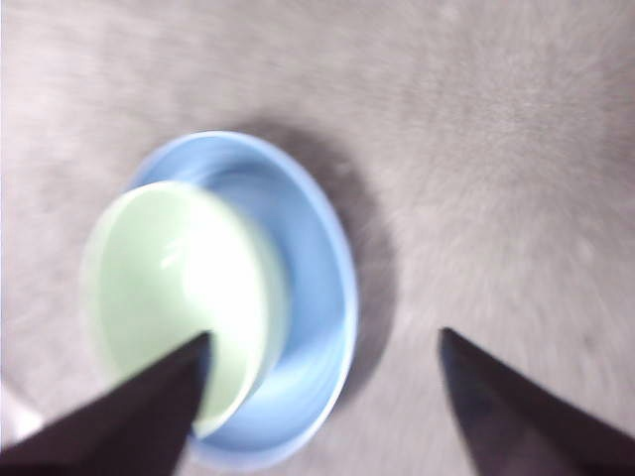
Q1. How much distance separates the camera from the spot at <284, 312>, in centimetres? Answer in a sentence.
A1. The spot at <284, 312> appears at a camera distance of 24.5 centimetres.

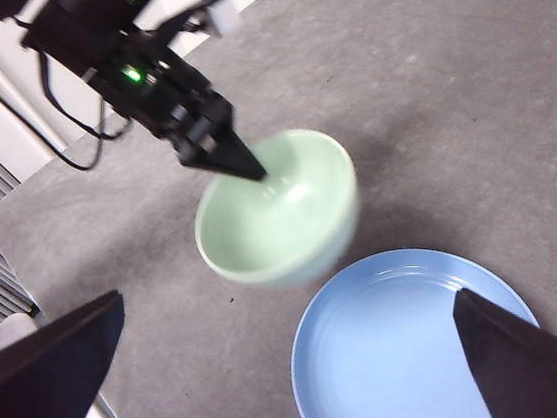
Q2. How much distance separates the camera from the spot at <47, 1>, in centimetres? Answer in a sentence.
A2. The spot at <47, 1> appears at a camera distance of 30.3 centimetres.

